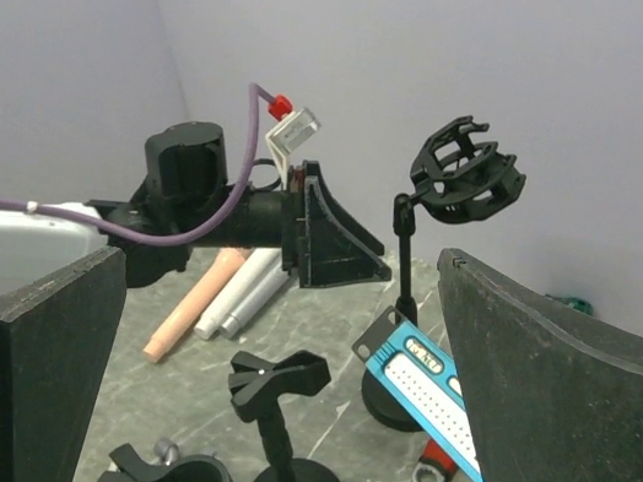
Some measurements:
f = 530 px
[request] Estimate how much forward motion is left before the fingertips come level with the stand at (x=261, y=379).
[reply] 0.072 metres
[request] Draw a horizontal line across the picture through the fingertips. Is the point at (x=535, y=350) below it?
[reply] Yes
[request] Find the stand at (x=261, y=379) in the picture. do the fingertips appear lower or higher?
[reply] Higher
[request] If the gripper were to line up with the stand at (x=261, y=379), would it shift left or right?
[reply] Left
